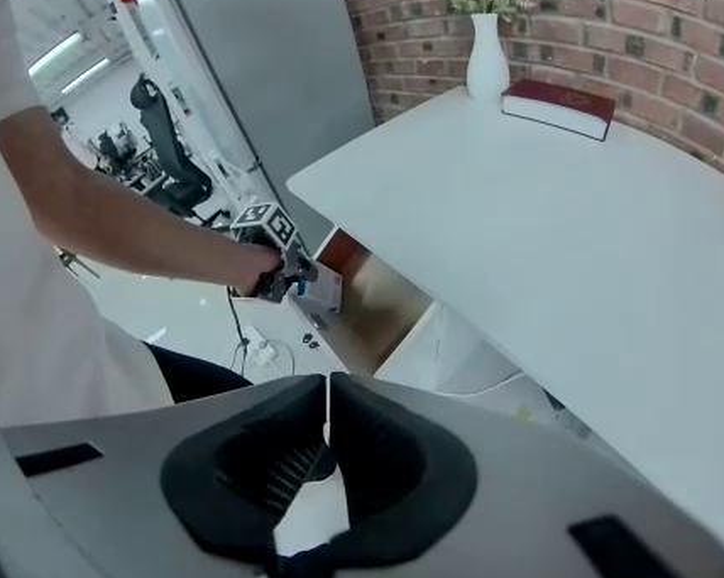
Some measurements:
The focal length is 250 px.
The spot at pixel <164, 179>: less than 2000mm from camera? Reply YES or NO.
YES
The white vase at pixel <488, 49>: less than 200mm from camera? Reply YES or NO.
NO
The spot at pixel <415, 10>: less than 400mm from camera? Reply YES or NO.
NO
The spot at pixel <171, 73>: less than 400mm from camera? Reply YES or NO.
NO
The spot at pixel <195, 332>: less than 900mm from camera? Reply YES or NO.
NO
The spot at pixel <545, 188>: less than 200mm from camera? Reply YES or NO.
NO
